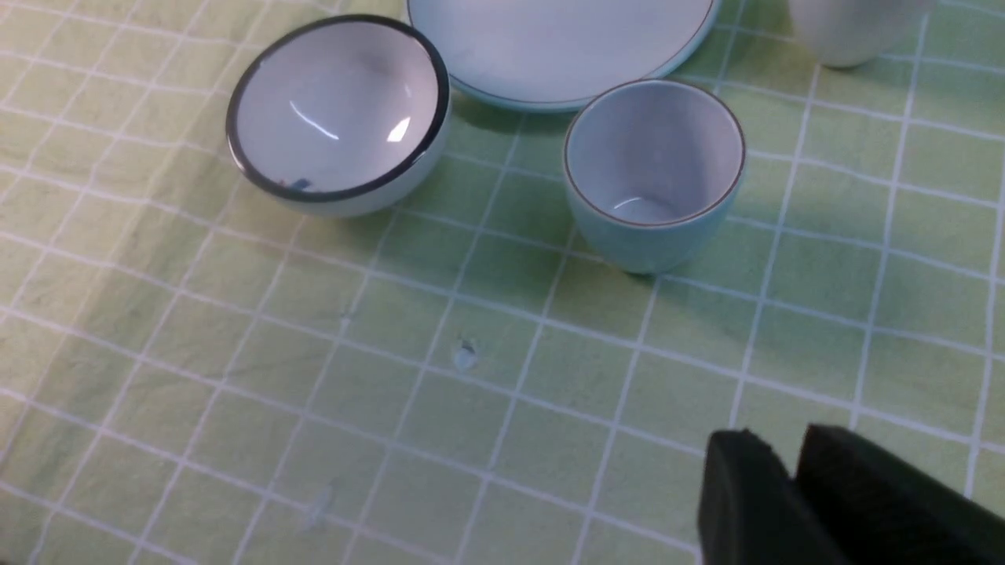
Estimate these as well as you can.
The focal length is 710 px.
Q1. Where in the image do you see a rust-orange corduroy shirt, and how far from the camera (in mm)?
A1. I can't spot any rust-orange corduroy shirt.

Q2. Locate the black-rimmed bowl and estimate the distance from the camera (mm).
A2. column 337, row 118, 384 mm

